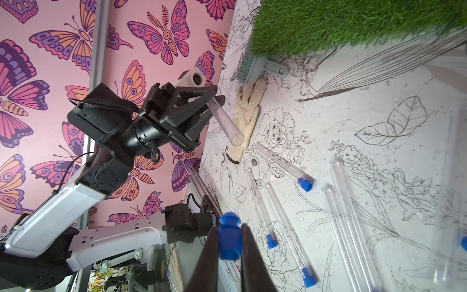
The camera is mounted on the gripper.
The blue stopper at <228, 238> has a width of 1.2 cm.
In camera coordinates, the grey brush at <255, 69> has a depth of 41.8 cm.
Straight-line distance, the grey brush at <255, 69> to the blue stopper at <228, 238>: 40.5 cm.
